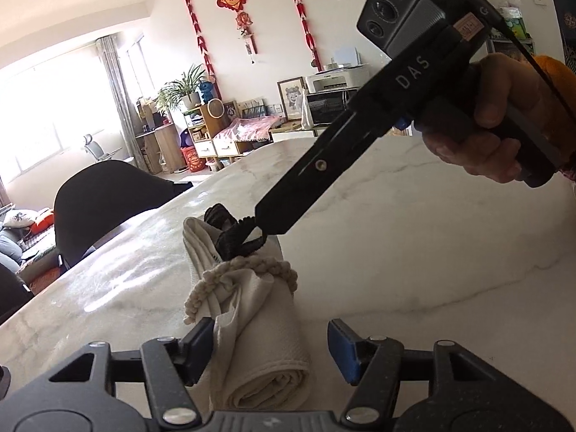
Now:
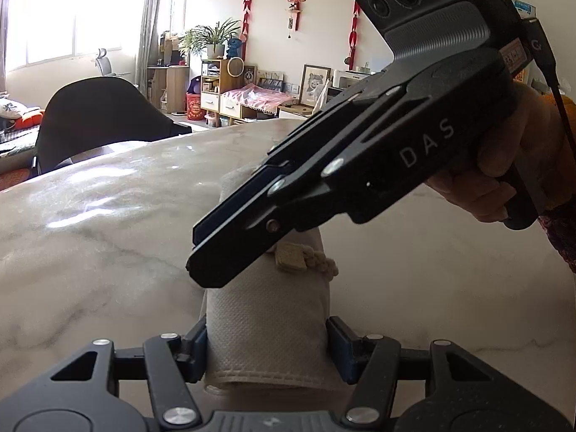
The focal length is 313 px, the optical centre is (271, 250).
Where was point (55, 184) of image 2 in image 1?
[82, 274]
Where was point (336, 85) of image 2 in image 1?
[312, 91]
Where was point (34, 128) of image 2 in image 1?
[50, 228]
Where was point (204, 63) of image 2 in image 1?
[186, 115]
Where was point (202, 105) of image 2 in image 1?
[200, 154]
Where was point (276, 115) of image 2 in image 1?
[270, 140]
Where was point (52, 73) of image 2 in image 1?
[49, 173]
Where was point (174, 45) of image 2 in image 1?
[152, 108]
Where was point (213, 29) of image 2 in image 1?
[181, 81]
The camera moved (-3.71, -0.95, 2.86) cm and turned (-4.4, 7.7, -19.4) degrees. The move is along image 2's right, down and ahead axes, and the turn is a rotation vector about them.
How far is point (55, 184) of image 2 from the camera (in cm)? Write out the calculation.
In image 1: (82, 274)
Lens distortion: too large to triangulate
Depth ≈ 28.0 cm
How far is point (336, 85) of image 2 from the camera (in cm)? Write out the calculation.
In image 1: (312, 91)
Lens distortion: too large to triangulate
Depth ≈ 206.5 cm
